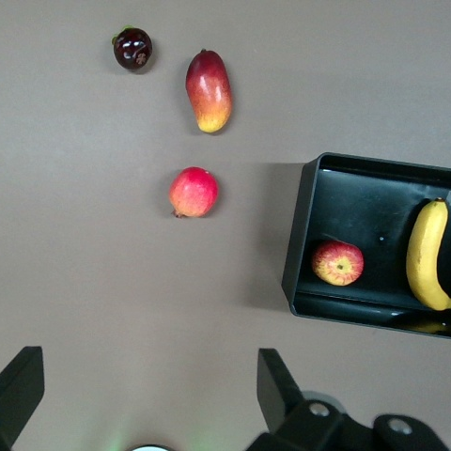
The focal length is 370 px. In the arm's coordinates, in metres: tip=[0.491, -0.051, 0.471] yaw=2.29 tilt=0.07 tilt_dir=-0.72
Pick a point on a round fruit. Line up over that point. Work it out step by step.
Round fruit: at (194, 193)
Spot straight below the gripper: (186, 238)
Gap right in the image ≈ 0.017 m
Gap up in the image ≈ 0.079 m
Image right, in the arm's axes = (cos(yaw), sin(yaw)) = (cos(2.29), sin(2.29)) = (-0.659, 0.752)
Image up, in the arm's axes = (-sin(yaw), cos(yaw)) = (-0.752, -0.659)
Move = gap right × image right + gap up × image up = 0.017 × (-0.659, 0.752) + 0.079 × (-0.752, -0.659) = (-0.071, -0.039) m
Target = tip + move = (0.491, -0.051) + (-0.071, -0.039) = (0.420, -0.090) m
Length of the move = √((-0.071)² + (-0.039)²) = 0.081 m
Already lined up (within 0.02 m)? 0.081 ≥ 0.02, so no
